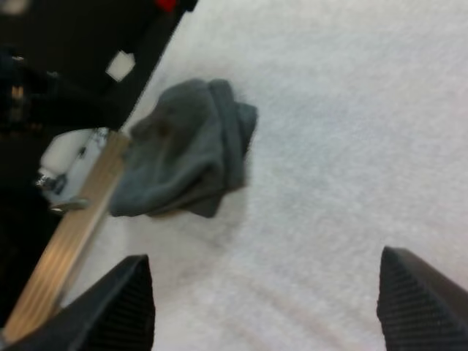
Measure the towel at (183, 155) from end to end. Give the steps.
Actual size ≈ 15.9 cm
Edges: (173, 209), (199, 80)
Size in the image = sqrt((199 - 173)^2 + (209 - 80)^2) = 132 px
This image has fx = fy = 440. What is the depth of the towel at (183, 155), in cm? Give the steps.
Depth = focal length * actual size / size in the image = 440 * 15.9 / 132 = 53.0 cm
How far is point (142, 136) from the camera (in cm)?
57.7
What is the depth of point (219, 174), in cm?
49.0
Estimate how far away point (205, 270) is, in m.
0.507
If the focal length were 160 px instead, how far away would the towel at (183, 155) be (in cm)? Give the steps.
Depth = focal length * actual size / size in the image = 160 * 15.9 / 132 = 19.3 cm
